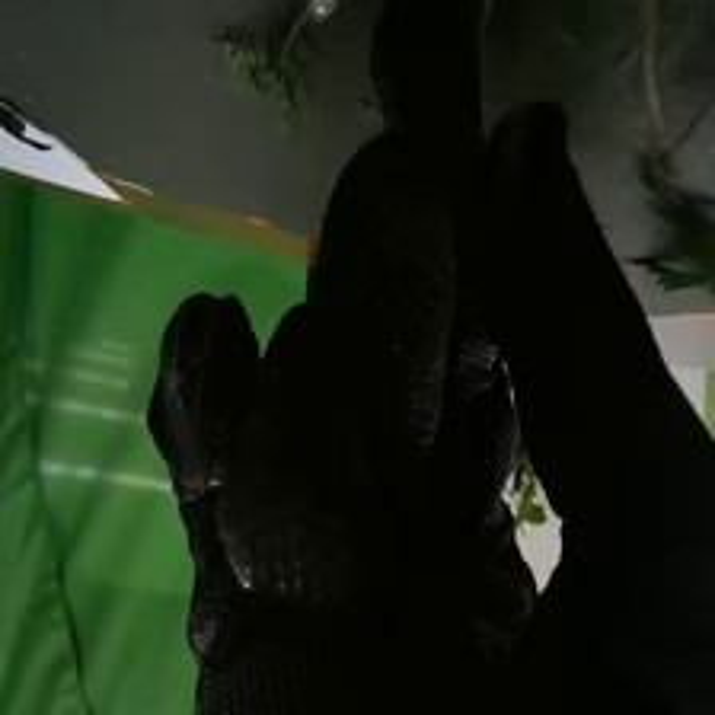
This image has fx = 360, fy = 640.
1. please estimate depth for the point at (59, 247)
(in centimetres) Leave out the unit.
111.4
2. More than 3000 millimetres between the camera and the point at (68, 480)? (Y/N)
N.
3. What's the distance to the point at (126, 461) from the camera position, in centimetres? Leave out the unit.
115.1
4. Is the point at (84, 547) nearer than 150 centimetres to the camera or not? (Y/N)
Y.
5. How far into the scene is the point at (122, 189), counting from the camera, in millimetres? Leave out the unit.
285
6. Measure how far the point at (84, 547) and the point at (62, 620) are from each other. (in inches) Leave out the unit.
6.0
